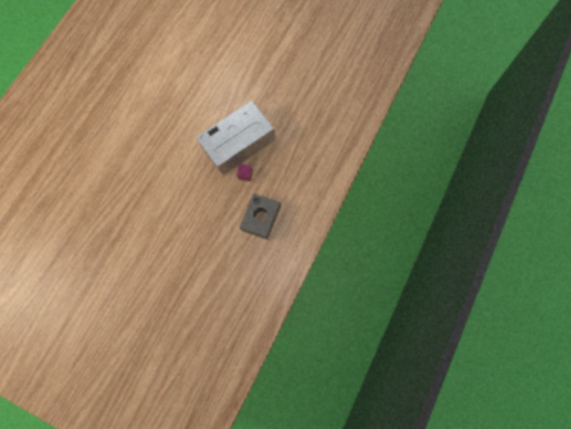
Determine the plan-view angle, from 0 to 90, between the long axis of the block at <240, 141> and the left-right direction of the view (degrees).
36
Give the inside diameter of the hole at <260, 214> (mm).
37
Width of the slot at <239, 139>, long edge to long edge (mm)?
34
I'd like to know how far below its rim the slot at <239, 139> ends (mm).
4
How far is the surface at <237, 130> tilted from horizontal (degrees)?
5
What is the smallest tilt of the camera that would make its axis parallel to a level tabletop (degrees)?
73
